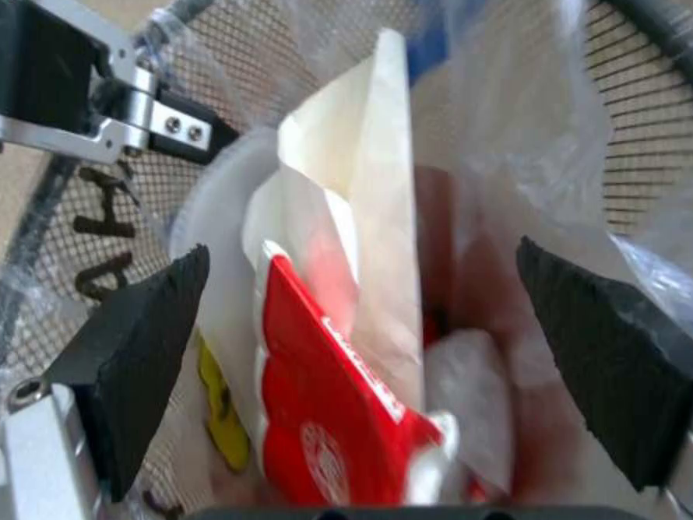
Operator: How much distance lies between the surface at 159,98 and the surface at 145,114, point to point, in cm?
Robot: 0.9cm
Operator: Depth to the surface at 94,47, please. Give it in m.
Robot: 0.131m
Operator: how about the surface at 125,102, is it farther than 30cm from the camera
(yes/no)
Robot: no
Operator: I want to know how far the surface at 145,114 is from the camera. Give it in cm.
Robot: 15.3cm
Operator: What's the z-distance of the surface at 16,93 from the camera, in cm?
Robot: 11.0cm
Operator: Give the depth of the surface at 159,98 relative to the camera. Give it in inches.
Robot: 6.2in
